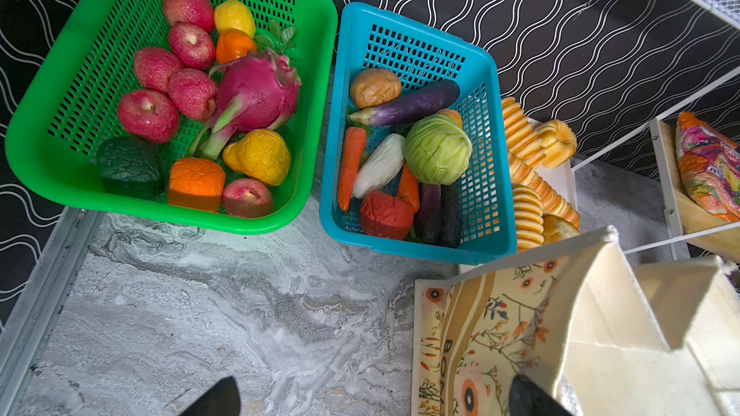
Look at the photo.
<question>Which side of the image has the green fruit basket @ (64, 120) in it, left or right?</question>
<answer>left</answer>
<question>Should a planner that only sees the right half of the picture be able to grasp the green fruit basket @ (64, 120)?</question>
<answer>no</answer>
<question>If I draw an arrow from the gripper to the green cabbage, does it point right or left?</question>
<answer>right</answer>
